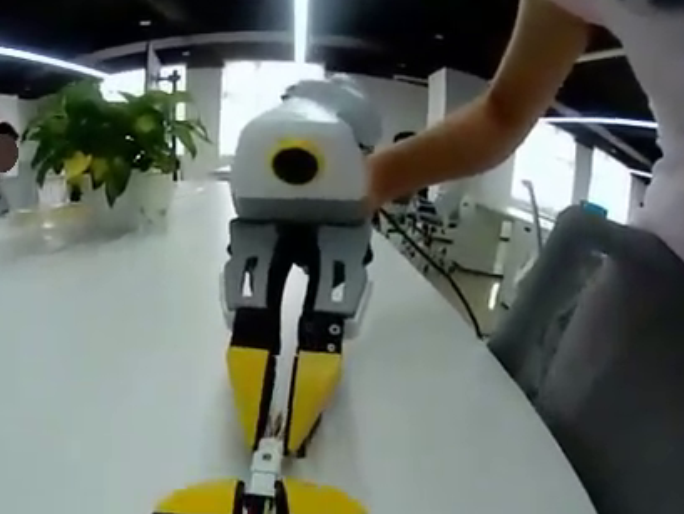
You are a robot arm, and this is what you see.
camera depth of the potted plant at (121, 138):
51.6 cm
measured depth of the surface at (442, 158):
33.2 cm
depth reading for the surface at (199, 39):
394.7 cm
